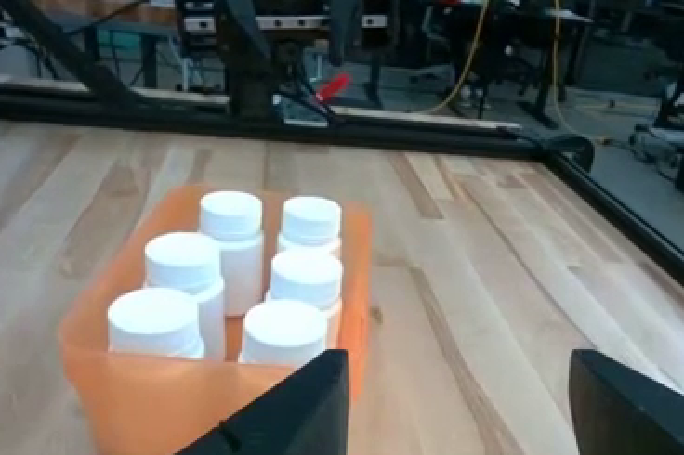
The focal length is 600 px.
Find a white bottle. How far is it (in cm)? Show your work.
Pixel: (231, 208)
Edges: (229, 191), (236, 315)
Size in the image = √((236 - 229)² + (315 - 191)²) = 124 px
True size ≈ 7.4 cm
Distance = focal length · true size / size in the image = 600 · 7.4 / 124 = 35.8 cm
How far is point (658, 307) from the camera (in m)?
0.480
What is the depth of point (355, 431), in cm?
31.1
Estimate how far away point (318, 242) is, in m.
0.342
